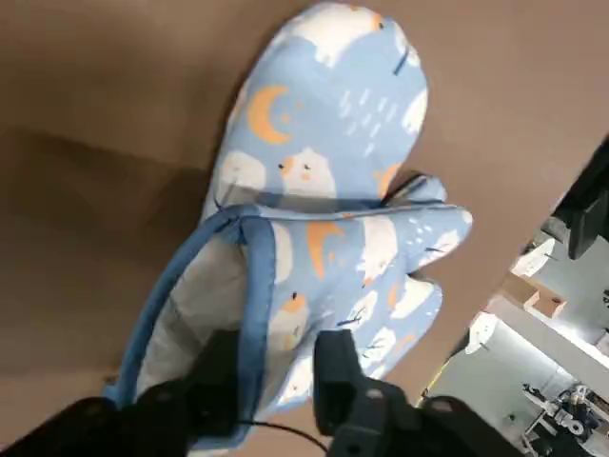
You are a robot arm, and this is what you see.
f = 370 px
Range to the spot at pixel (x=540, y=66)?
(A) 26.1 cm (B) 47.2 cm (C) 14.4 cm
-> (A) 26.1 cm
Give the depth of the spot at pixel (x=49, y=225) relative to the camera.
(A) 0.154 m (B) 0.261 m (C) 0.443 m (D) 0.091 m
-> (A) 0.154 m
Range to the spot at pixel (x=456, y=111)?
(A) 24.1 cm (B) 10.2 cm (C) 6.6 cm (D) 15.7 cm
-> (A) 24.1 cm
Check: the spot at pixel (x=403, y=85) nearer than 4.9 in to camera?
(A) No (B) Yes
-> (A) No
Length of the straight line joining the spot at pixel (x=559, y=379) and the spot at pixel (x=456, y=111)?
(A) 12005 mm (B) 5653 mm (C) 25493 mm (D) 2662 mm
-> (B) 5653 mm
